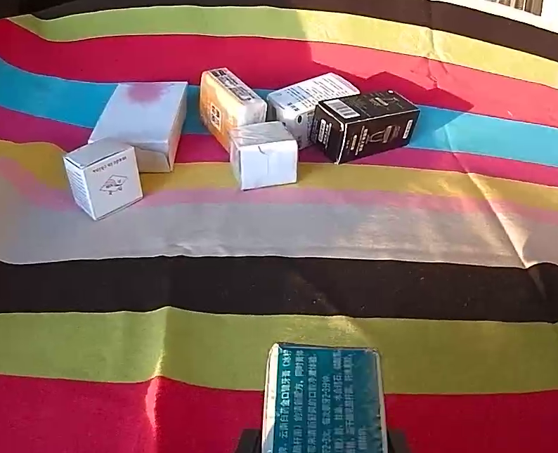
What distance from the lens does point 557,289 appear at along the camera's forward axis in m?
0.205

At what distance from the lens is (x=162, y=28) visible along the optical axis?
0.420 m

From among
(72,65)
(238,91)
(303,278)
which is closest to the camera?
(303,278)

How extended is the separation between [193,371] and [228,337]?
23mm

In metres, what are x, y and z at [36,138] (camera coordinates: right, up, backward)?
(-0.213, 0.089, -0.339)

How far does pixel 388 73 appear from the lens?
1.345 ft

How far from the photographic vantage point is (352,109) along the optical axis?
32.2cm

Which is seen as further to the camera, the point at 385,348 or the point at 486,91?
the point at 486,91

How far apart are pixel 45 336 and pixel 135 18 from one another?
37.1 cm

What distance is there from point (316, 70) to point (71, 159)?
24.4cm

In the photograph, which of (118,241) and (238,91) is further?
(238,91)

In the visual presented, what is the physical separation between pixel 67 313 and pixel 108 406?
2.66 inches

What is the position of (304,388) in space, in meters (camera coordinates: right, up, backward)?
(0.006, -0.042, -0.106)

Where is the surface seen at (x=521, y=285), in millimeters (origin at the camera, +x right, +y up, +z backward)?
(131, -27, -207)

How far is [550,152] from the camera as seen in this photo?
36.8 centimetres

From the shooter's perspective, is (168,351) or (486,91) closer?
(168,351)

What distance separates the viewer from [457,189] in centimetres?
30.1

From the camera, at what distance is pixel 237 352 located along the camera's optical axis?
0.175 meters

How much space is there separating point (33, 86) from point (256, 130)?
0.254 meters

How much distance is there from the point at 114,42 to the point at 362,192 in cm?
31.9

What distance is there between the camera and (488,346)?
0.565ft

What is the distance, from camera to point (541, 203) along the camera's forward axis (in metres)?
0.290

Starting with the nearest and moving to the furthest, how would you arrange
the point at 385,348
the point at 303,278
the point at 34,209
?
the point at 385,348 → the point at 303,278 → the point at 34,209
